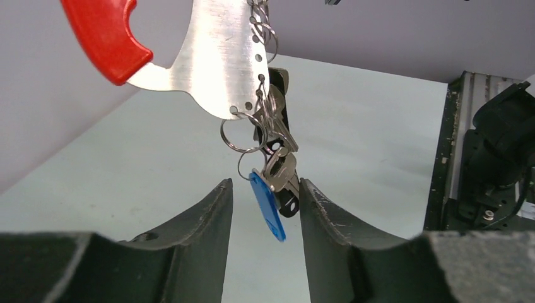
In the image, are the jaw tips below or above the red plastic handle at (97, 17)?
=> below
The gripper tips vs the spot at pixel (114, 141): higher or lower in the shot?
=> lower
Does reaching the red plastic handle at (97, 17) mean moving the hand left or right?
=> left
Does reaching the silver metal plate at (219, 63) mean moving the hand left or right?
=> left
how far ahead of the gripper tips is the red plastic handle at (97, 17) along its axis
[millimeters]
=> 20 mm
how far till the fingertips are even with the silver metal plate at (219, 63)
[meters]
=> 0.035 m
